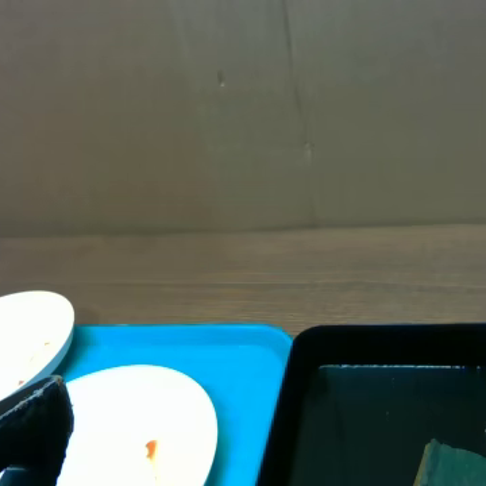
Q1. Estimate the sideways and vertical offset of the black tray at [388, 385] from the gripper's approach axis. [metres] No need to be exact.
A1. Right by 0.09 m / down by 0.17 m.

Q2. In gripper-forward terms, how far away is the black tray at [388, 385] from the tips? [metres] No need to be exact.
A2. 0.19 m.

